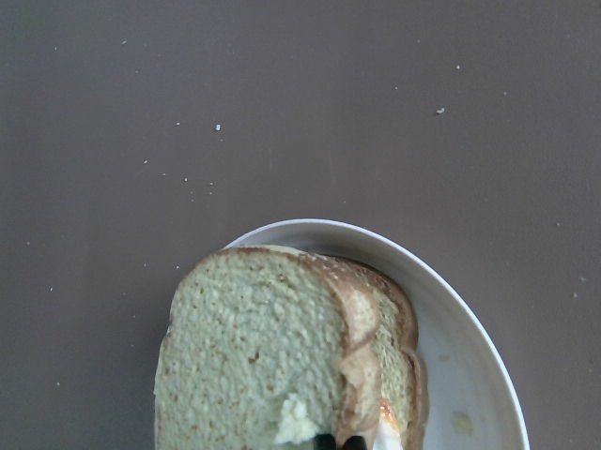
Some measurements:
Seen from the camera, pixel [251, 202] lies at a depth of 27.7 cm.
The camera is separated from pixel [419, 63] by 22.8 cm.
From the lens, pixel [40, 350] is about 38.7 cm away.
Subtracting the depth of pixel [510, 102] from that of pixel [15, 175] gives 24.0 cm.
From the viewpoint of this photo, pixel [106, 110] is 36.9 cm away.
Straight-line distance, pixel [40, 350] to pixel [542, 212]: 40.9 cm.
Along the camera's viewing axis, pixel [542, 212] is 19.1 cm out.
